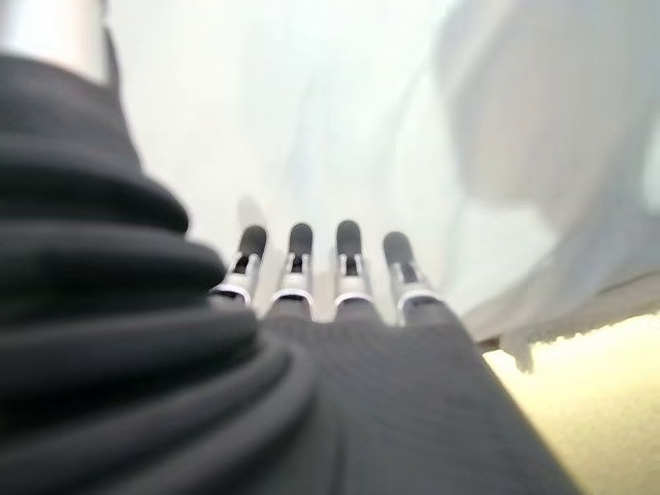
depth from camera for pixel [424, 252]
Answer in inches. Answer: 10.6 in.
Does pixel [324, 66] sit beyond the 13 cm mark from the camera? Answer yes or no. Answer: Yes.
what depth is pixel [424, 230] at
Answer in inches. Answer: 10.5 in.
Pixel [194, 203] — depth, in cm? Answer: 35.3 cm.
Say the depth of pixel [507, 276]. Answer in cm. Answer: 25.5 cm.
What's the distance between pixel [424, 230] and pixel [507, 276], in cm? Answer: 7.7 cm.
